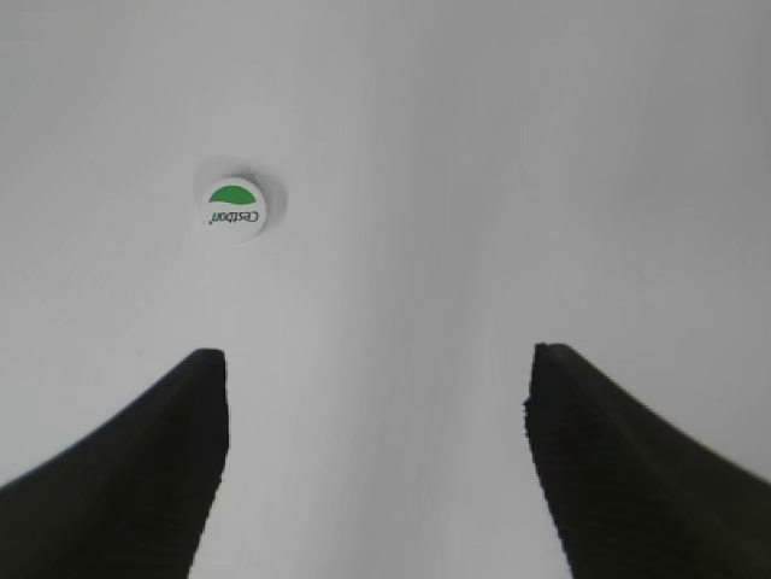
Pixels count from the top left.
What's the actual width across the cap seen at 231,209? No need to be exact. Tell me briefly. Something like 1 inch.
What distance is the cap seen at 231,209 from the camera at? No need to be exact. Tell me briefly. The depth is 11 inches.
